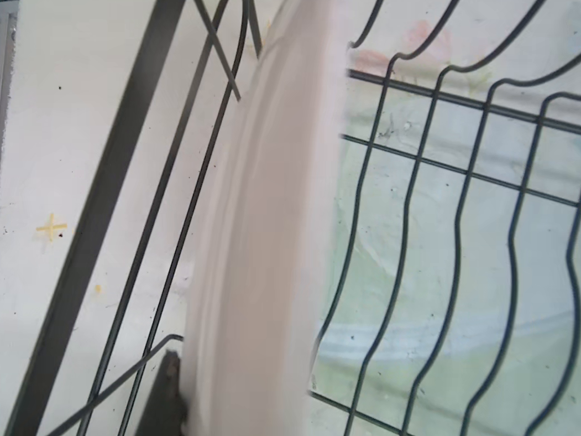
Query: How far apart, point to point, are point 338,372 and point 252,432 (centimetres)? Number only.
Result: 18.1
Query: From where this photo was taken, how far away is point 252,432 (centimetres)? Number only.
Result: 7.5
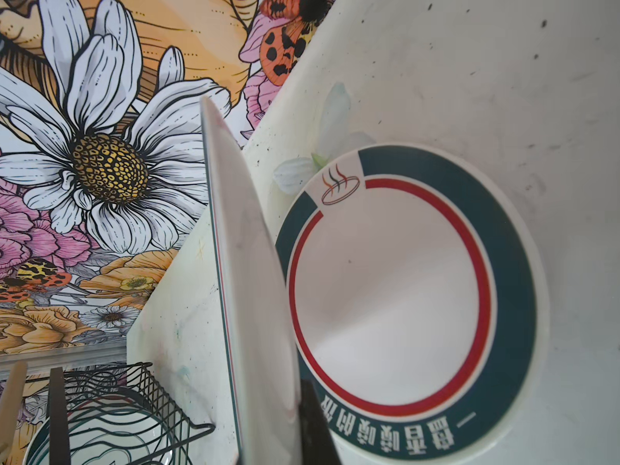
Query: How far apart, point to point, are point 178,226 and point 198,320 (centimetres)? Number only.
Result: 15.2
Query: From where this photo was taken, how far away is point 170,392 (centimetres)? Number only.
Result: 41.5
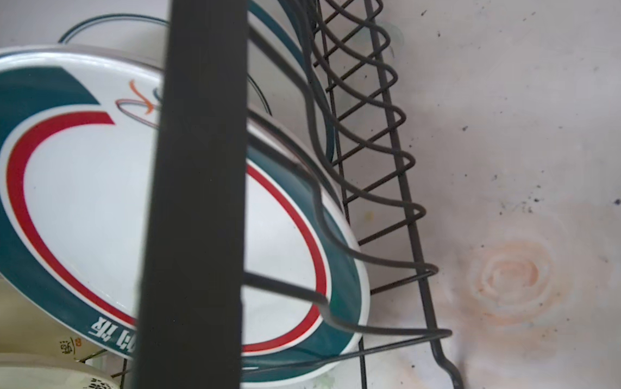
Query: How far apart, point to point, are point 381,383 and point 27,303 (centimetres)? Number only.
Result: 26.9
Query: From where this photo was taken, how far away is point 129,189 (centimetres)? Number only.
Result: 16.7
